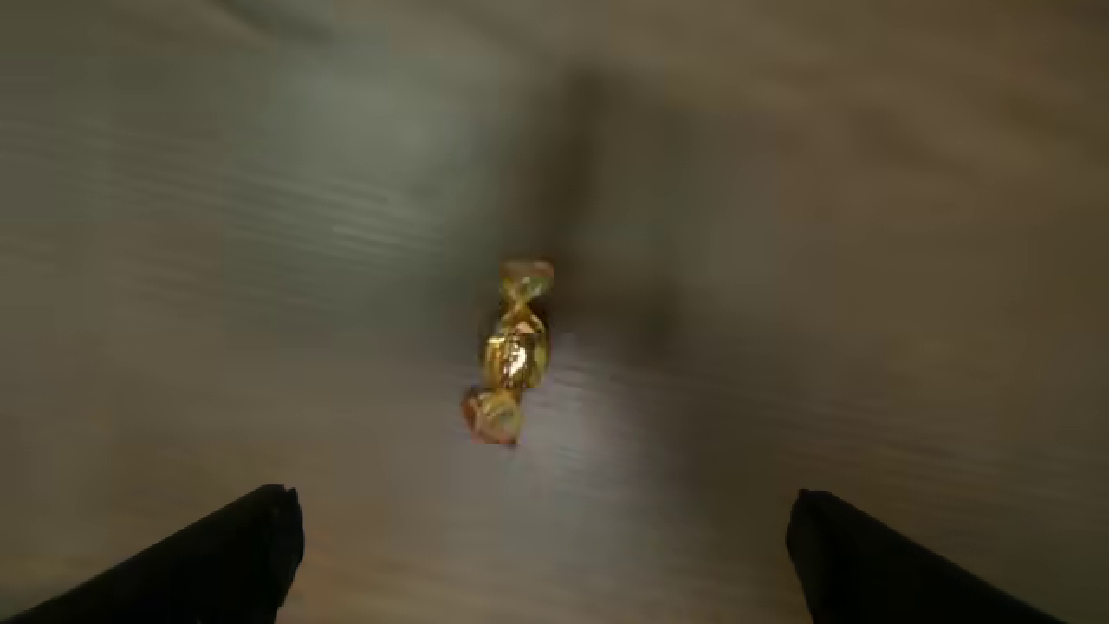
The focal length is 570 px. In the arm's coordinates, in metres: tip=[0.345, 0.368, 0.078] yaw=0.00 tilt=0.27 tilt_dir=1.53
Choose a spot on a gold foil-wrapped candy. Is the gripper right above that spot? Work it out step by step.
Gold foil-wrapped candy: at (505, 352)
Spot straight below the gripper: (552, 360)
Offset right in the picture ~ -0.014 m
Offset up in the picture ~ 0.003 m
Picture right, in the arm's axes = (cos(yaw), sin(yaw)) = (cos(0.00), sin(0.00)) = (1.000, 0.000)
Picture up, in the arm's axes = (-sin(yaw), cos(yaw)) = (0.000, 1.000)
Move = offset right * picture right + offset up * picture up = -0.014 * (1.000, 0.000) + 0.003 * (0.000, 1.000) = (-0.014, 0.003) m
Target = tip + move = (0.345, 0.368) + (-0.014, 0.003) = (0.331, 0.371) m
Distance to move = sqrt((-0.014)**2 + 0.003**2) = 0.014 m
Lined up (within 0.02 m)? 0.014 < 0.02, so yes
